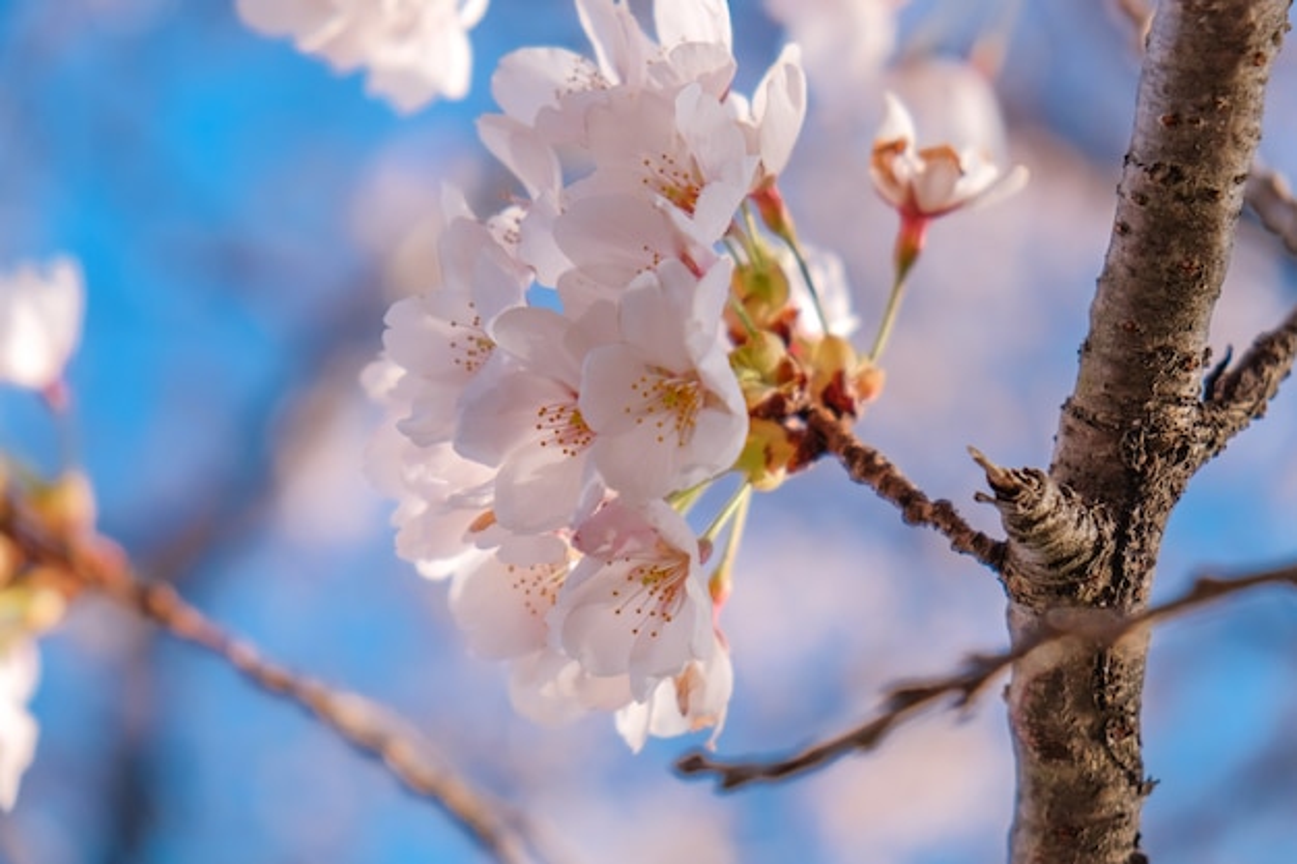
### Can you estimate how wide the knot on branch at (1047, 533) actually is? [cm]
1.3 centimetres.

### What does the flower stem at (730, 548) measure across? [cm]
0.2 centimetres.

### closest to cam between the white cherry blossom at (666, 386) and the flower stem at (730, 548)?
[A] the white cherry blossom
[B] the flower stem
A

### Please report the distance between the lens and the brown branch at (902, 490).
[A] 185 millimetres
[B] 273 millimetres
B

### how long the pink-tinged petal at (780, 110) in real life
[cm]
1.9 centimetres.

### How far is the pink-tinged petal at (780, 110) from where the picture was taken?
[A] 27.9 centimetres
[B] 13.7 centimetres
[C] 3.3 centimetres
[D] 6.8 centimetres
A

